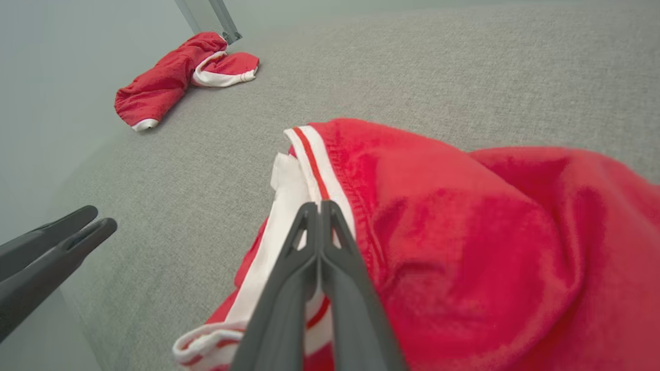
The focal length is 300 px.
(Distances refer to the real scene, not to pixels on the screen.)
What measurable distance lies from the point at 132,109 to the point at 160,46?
609 millimetres

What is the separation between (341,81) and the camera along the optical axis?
11.32 inches

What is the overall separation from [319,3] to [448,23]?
528 mm

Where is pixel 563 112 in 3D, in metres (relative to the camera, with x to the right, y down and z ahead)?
(0.127, -0.040, 0.172)

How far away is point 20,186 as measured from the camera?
65.5 cm

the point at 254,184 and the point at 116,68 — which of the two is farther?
the point at 116,68

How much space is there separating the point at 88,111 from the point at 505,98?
0.916m

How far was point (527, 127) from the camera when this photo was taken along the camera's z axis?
17.3cm

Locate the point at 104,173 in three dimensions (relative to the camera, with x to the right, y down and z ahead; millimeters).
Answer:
(-294, -15, 372)

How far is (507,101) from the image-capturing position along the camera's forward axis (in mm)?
192

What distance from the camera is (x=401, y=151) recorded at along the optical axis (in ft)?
0.477

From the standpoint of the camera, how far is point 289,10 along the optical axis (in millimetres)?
787

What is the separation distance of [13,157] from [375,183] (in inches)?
35.68

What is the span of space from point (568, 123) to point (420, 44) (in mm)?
159

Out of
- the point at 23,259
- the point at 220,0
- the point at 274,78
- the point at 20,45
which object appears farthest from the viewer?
the point at 220,0

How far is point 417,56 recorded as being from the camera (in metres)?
0.271

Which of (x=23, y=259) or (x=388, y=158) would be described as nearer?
(x=388, y=158)

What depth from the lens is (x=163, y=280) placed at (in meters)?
0.207

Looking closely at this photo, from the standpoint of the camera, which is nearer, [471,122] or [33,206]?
[471,122]

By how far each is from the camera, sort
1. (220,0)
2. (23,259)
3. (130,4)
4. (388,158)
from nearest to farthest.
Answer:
(388,158)
(23,259)
(130,4)
(220,0)

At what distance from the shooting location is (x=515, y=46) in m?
0.231

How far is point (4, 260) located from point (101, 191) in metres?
0.201

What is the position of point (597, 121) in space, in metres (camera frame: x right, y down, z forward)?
(0.137, -0.033, 0.162)
